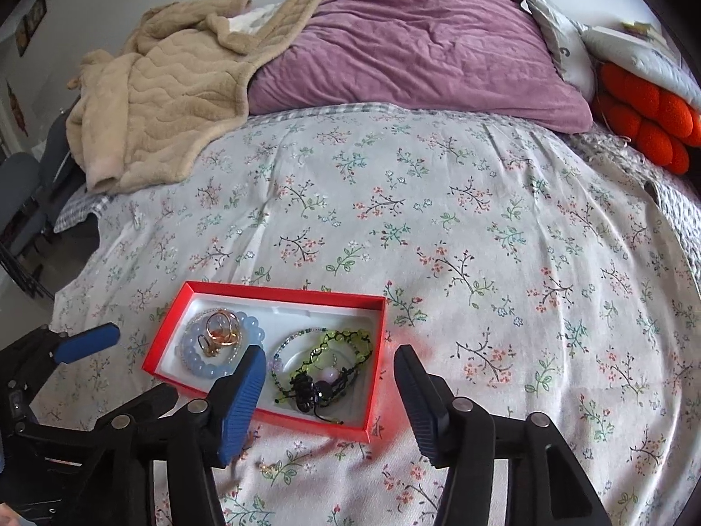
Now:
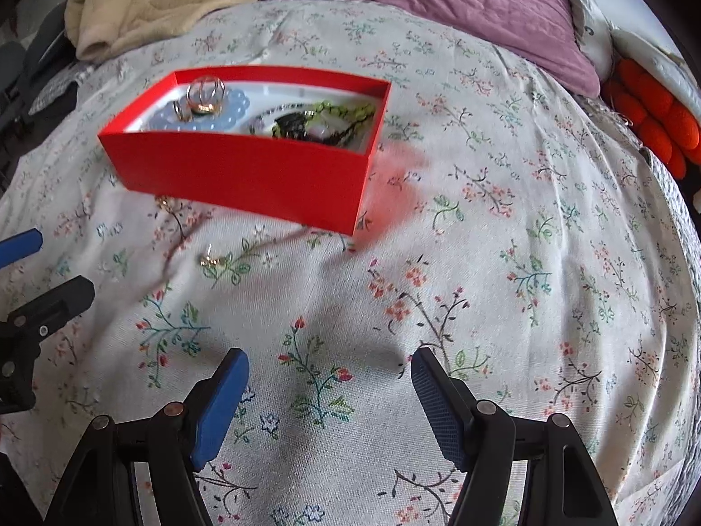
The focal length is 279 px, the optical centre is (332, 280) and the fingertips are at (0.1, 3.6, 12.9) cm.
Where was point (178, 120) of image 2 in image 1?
[206, 354]
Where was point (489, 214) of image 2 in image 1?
[488, 389]
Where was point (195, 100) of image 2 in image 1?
[216, 329]
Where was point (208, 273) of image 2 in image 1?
[266, 475]
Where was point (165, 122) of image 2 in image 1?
[194, 353]
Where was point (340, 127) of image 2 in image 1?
[346, 357]
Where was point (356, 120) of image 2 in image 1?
[358, 361]
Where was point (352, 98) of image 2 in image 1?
[354, 317]
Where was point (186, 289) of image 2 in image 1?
[252, 487]
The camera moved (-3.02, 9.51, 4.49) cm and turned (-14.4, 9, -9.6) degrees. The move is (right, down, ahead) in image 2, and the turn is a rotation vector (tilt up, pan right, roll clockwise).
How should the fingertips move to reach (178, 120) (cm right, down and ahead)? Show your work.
Same point in image 1: (206, 354)
Lens distortion: too large to triangulate
Depth ≈ 14.6 cm
Right of the camera ≈ -10.5 cm
Down from the camera ≈ -10.9 cm
From the fingertips = (right, down, depth) - fingertips = (-10.5, -10.9, 14.6) - (0.1, 3.6, 12.9) = (-10.6, -14.5, 1.7) cm
Between the fingers? no
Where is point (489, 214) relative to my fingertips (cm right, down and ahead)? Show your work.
Same point in image 1: (488, 389)
Lens distortion: too large to triangulate
Depth ≈ 16.3 cm
Right of the camera ≈ 10.6 cm
Down from the camera ≈ -4.4 cm
From the fingertips = (right, down, depth) - fingertips = (10.6, -4.4, 16.3) - (0.1, 3.6, 12.9) = (10.5, -8.0, 3.4) cm
Between the fingers? no
